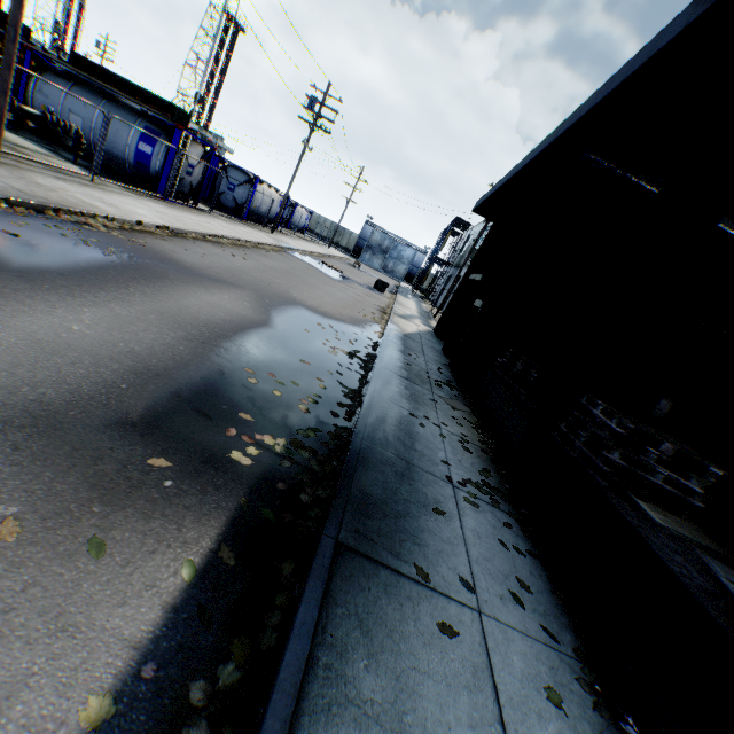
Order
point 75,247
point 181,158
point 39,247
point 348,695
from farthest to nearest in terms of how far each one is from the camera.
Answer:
point 181,158 > point 75,247 > point 39,247 > point 348,695

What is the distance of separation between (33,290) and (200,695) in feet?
17.0

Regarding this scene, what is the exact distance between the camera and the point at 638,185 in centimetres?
702

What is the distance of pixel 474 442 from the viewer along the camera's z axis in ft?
22.3

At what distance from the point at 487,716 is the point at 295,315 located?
8617 millimetres

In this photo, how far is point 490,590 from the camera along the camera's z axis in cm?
338

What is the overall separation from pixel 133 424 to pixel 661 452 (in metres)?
5.86

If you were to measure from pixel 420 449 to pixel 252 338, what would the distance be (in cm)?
365

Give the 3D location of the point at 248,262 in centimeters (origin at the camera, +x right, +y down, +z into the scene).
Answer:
(-434, -384, 1343)

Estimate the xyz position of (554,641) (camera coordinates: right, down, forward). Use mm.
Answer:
(1622, 2375, 3174)

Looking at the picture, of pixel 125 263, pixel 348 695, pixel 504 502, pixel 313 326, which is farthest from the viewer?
pixel 313 326

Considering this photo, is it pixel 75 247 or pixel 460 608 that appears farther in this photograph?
pixel 75 247

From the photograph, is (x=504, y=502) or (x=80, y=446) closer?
(x=80, y=446)

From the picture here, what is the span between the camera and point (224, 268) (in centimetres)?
1070

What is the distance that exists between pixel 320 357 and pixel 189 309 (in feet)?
8.54

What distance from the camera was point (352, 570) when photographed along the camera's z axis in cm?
284

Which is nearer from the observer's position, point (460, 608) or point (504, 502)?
point (460, 608)

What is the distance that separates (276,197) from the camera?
2866cm

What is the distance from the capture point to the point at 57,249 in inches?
247

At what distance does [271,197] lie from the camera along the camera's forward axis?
25359 mm

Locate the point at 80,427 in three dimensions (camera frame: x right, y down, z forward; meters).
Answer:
(-2.43, 0.51, 3.12)

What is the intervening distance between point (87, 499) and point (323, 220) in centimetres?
6409

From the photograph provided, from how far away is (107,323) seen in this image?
484 cm
